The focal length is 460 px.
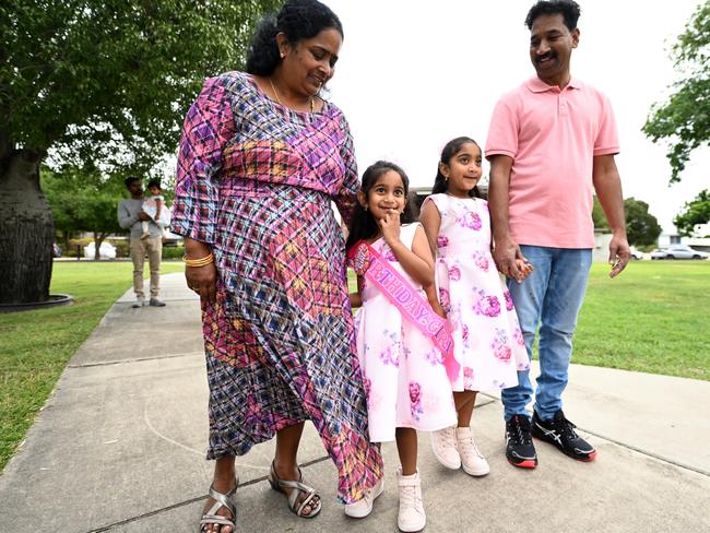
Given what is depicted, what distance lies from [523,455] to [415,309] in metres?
0.96

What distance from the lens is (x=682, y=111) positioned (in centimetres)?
1530

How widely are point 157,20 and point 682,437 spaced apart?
6.46m

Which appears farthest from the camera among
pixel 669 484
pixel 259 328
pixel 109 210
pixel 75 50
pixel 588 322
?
pixel 109 210

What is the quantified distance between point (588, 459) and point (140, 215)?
21.0 feet

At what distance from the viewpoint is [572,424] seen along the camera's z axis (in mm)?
2402

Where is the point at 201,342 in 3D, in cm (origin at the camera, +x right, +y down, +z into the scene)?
(-155, 77, 466)

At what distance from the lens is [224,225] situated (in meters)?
1.68

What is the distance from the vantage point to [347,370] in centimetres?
176

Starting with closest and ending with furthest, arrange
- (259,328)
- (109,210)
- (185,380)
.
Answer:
1. (259,328)
2. (185,380)
3. (109,210)

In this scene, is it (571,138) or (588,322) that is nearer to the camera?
(571,138)

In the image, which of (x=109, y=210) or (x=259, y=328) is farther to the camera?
(x=109, y=210)

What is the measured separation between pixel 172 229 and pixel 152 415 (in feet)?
5.40

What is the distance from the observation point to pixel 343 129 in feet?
6.34

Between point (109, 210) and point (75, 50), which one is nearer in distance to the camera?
point (75, 50)

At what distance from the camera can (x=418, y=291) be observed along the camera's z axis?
191 centimetres

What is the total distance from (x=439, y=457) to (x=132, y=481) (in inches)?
54.4

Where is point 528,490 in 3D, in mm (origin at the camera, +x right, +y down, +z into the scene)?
(734, 951, 1953)

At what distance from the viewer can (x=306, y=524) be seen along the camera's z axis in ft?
5.74

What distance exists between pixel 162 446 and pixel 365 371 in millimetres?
1266

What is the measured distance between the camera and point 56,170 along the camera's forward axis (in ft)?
32.7

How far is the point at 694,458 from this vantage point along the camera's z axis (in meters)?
2.21

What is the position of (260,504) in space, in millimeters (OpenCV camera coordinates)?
(-387, 972, 1886)
